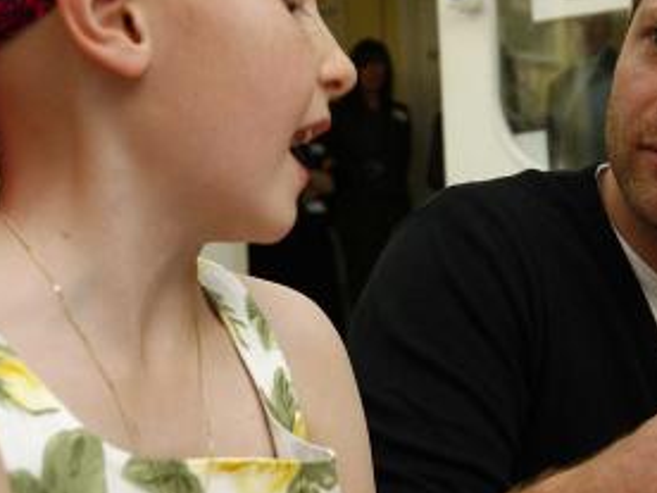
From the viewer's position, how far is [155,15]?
0.60 m

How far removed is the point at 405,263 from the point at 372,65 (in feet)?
15.5

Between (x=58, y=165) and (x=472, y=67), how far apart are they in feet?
8.34

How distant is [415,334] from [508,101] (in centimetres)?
219

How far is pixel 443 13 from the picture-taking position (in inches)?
123

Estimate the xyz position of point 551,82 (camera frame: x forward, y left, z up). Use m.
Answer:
(2.96, -0.57, 0.42)

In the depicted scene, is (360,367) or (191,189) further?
(360,367)

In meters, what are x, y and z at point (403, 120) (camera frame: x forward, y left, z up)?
(5.67, -0.36, 0.61)

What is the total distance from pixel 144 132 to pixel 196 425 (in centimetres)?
17

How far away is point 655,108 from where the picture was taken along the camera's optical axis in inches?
41.2

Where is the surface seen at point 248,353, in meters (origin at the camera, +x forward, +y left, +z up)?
(0.70, 0.05, -0.06)

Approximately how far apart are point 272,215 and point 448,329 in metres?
0.35

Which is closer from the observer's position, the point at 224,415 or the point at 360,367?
the point at 224,415

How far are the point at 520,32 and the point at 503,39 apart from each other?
0.05 m

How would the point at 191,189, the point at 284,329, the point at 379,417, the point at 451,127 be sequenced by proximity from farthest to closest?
1. the point at 451,127
2. the point at 379,417
3. the point at 284,329
4. the point at 191,189

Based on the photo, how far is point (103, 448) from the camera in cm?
56

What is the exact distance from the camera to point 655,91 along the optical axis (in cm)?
106

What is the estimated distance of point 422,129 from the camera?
728 centimetres

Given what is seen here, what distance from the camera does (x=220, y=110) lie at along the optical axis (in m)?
0.60

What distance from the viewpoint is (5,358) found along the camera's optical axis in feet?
1.82

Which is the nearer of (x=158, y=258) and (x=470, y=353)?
(x=158, y=258)

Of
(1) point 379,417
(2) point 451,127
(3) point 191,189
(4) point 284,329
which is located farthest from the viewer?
(2) point 451,127

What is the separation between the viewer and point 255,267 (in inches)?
200
